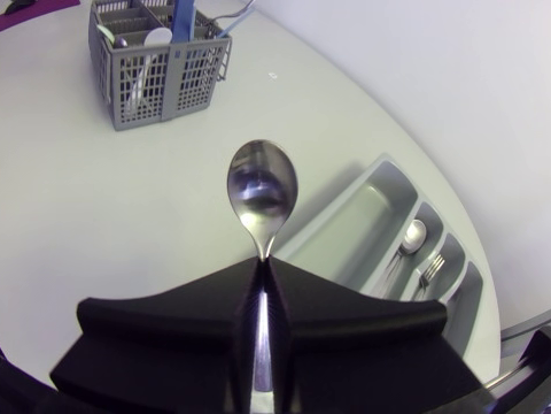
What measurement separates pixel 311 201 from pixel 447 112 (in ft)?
1.492

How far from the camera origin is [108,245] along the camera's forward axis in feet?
0.697

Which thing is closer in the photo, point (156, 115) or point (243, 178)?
point (243, 178)

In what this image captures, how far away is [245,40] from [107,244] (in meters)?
0.544

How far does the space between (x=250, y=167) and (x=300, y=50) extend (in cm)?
66.0

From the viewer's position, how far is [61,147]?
234 mm

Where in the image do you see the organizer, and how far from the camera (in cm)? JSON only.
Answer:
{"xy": [351, 231], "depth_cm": 33.4}

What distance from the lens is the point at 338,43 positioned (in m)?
0.609

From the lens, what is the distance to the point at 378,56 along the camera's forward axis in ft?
1.821

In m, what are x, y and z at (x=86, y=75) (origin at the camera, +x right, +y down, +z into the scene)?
(-0.308, -0.212, 0.304)

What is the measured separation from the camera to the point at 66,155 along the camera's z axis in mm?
233

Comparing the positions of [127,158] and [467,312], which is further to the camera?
[467,312]

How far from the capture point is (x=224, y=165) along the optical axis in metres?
0.316

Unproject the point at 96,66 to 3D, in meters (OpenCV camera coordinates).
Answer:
(-0.240, -0.187, 0.252)

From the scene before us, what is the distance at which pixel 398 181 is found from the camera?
1.191ft

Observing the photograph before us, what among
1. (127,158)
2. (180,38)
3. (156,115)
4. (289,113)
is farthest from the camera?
(289,113)

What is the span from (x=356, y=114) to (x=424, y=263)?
0.347 meters

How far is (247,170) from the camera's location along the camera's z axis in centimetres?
9.6

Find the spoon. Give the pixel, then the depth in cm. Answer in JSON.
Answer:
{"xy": [262, 190], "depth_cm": 9.7}
